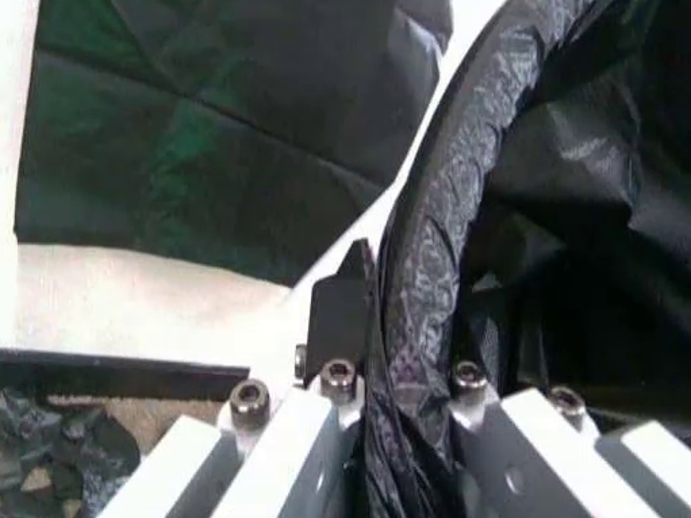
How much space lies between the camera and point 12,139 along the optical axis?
12.79 inches

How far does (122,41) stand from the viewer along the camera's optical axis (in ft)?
0.966

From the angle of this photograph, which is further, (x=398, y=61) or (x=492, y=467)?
(x=398, y=61)

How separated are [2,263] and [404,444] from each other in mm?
422

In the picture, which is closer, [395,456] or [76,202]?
[395,456]

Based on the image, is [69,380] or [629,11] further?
[69,380]

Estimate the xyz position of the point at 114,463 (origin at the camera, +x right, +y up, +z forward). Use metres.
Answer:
(-0.255, -0.169, 0.472)

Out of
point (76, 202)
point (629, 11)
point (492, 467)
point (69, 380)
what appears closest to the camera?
point (492, 467)

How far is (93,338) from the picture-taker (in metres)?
0.464

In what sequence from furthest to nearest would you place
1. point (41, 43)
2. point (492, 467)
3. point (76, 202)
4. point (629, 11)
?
1. point (76, 202)
2. point (41, 43)
3. point (629, 11)
4. point (492, 467)

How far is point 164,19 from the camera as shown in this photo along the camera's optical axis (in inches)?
11.77

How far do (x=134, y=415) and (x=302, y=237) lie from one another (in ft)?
0.871

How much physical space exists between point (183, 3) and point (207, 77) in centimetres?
4.4

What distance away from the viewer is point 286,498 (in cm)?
6.7

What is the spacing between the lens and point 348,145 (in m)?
0.420

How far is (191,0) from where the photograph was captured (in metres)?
0.301

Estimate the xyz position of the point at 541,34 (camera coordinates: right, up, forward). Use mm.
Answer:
(55, 47, 124)

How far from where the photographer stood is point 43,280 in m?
0.398

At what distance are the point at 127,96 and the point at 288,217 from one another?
16.9 centimetres

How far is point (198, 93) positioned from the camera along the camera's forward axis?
0.335 m

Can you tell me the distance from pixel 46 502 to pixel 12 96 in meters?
0.298

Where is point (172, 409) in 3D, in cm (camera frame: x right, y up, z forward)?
(-21.7, -14.2, 54.3)

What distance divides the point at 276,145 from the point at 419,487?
32.7 centimetres
